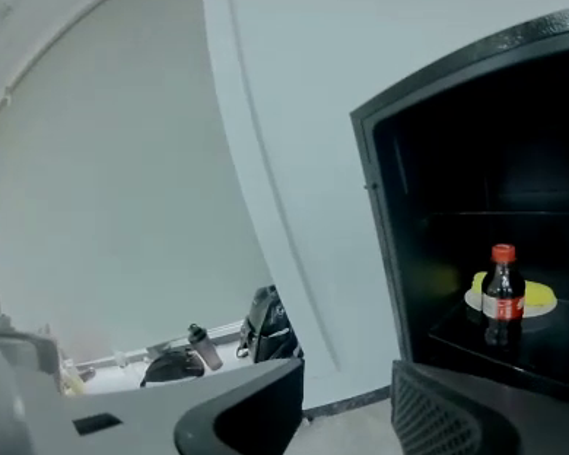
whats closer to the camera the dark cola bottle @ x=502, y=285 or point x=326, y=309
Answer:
dark cola bottle @ x=502, y=285
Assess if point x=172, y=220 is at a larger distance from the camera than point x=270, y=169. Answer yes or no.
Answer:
Yes.
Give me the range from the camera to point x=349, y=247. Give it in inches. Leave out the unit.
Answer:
27.1
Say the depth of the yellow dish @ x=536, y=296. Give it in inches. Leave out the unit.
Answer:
8.1
